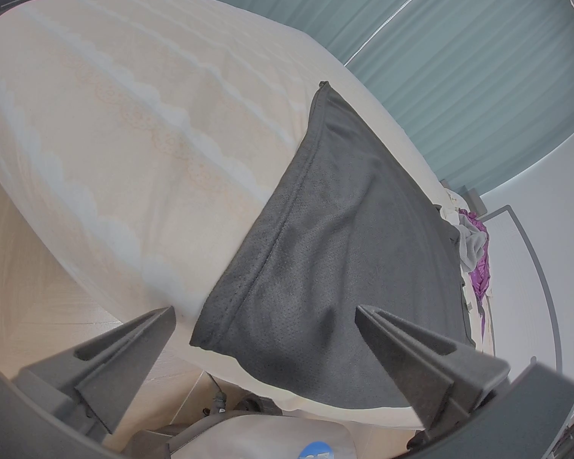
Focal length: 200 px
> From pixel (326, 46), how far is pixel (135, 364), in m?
1.799 metres
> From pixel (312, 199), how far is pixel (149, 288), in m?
0.114 metres
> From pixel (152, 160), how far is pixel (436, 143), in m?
1.956 metres
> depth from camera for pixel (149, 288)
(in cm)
7.8 centimetres
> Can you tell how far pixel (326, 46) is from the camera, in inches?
43.5 inches
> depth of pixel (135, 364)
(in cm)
5.3 centimetres
